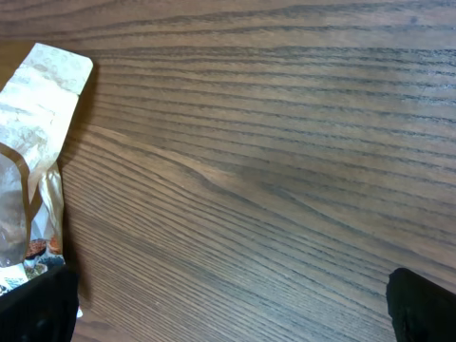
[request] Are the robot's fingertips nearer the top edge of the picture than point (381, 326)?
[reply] Yes.
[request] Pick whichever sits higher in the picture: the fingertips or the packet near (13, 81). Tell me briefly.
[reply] In the picture, the packet near (13, 81) appears higher than the fingertips.
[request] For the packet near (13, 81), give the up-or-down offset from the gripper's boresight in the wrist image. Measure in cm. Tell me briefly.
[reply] Roughly 4.0 cm up.
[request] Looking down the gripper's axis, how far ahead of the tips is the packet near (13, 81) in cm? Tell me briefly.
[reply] Looks like 13.7 cm.
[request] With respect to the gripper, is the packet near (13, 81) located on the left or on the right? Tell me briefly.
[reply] From what I can see, left.
